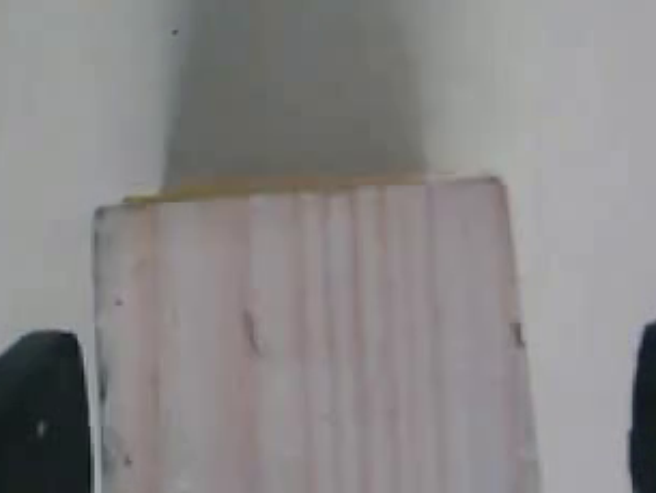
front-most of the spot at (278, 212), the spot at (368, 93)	the spot at (278, 212)
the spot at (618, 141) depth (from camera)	0.326 m
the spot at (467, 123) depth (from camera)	0.322 m
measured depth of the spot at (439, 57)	0.322 m
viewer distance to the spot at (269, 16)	0.318 m
